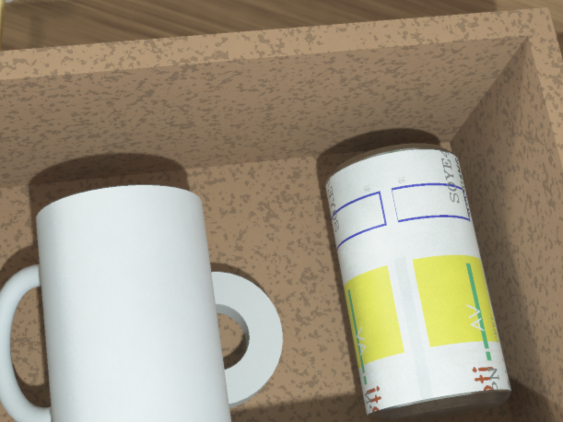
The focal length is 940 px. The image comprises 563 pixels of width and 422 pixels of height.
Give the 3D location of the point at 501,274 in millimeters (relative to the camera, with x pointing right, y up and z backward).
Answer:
(107, -31, -461)

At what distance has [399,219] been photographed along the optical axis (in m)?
0.425

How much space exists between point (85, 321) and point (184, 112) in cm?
10.7

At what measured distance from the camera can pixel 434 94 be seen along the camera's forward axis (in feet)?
1.469

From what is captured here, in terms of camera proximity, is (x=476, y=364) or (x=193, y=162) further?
(x=193, y=162)

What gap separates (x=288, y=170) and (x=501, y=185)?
0.112 m

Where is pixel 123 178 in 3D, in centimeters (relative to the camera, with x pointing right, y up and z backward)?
(-8.1, 1.7, -48.4)

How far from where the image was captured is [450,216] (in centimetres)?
43.1

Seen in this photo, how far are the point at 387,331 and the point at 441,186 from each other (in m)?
0.072

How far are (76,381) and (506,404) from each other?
8.61 inches

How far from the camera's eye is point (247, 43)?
0.386 m

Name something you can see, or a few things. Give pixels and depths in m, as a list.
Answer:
- can (415, 286): 0.416 m
- mug (119, 316): 0.370 m

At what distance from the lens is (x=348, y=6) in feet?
1.760

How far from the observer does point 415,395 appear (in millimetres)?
404

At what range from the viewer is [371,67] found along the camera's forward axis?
40.9 centimetres

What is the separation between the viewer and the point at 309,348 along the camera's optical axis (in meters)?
0.467
